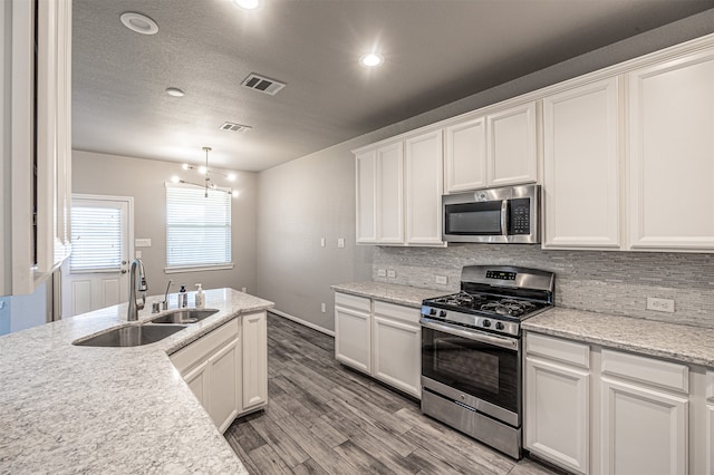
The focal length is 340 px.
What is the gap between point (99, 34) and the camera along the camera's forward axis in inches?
83.6

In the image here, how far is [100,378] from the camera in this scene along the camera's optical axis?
1339 mm

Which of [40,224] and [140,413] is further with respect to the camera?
[140,413]

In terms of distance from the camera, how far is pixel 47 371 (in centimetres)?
141

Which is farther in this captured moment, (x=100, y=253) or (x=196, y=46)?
(x=100, y=253)

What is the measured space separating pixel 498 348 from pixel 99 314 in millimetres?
2708

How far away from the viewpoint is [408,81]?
2828 millimetres

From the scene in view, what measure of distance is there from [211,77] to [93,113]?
1709mm

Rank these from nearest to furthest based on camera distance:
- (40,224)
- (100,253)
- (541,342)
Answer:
(40,224), (541,342), (100,253)

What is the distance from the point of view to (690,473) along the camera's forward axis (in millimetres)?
1638

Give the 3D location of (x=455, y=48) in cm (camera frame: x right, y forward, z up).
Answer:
(68, 232, 130)

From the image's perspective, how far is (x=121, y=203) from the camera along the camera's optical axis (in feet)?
17.3

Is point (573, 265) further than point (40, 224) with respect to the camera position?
Yes

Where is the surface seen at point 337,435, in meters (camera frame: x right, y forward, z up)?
(-0.14, 2.48, -1.45)

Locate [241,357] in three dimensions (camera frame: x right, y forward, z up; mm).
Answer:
(-877, 2566, -911)

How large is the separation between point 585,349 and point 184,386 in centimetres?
206

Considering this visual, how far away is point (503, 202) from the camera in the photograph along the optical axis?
2.50m

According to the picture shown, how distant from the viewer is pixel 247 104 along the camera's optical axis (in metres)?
3.27

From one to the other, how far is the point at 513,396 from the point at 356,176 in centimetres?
258

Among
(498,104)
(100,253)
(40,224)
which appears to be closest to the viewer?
(40,224)

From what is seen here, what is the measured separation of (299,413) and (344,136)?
3.18 m

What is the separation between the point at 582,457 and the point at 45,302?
5.98 m

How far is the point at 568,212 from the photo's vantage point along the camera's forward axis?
7.37 ft
